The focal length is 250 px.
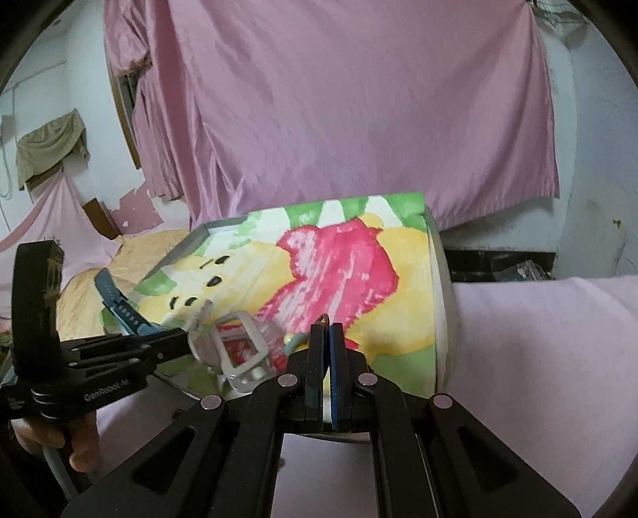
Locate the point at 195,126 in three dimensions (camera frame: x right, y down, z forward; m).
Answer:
(-0.508, -0.574, 0.771)

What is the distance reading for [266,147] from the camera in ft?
2.633

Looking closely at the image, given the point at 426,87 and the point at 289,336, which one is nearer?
the point at 289,336

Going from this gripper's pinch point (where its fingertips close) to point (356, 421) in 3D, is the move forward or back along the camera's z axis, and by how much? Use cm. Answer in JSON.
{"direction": "back", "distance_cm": 6.5}

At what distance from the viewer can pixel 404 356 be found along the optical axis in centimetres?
15.2

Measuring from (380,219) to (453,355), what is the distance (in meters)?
0.185

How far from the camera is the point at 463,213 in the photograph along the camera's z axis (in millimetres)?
781

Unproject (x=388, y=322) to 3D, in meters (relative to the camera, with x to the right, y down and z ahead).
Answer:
(0.052, 0.041, 0.181)

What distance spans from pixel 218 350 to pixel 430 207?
850mm

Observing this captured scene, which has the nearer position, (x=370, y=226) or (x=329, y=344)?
(x=329, y=344)

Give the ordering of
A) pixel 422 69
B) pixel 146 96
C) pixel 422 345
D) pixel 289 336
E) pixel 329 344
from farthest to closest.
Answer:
pixel 146 96 → pixel 422 69 → pixel 289 336 → pixel 422 345 → pixel 329 344

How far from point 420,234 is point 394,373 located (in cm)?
15.3

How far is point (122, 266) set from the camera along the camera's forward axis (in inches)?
50.43

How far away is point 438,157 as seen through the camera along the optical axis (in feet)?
2.350

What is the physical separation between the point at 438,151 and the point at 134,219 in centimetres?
223.1

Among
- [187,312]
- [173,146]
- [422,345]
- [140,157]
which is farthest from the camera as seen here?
[140,157]

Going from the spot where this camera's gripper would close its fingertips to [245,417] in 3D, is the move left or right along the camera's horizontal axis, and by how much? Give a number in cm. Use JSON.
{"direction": "left", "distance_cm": 2.2}

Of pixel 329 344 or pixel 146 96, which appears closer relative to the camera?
pixel 329 344

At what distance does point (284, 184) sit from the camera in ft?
2.779

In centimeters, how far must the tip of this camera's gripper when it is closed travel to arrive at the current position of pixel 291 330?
7.3

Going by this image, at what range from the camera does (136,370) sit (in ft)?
0.348

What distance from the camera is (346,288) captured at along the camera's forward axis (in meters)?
0.225

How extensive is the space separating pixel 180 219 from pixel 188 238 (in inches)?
53.87

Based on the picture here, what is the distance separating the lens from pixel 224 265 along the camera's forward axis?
0.998 ft

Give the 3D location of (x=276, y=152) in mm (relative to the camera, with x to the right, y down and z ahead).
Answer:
(-162, -423, 808)

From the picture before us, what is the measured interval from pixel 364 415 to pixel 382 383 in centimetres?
1.4

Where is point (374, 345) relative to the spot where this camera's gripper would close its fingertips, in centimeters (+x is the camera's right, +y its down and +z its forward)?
(3.7, 1.9, 3.8)
